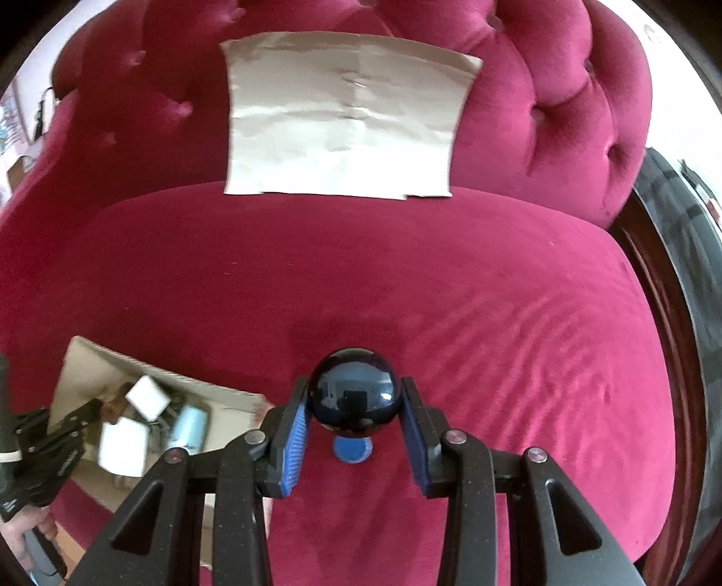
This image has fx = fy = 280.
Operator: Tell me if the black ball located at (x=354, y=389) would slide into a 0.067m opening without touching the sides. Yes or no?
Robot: Yes.
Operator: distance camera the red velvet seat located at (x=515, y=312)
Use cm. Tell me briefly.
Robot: The red velvet seat located at (x=515, y=312) appears at a camera distance of 25.3cm.
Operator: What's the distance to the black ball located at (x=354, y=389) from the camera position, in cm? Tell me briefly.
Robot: From the viewpoint of this photo, the black ball located at (x=354, y=389) is 9.6cm away.
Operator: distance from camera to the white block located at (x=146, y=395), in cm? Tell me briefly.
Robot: Relative to the camera, the white block located at (x=146, y=395) sits at a depth of 16.7cm.
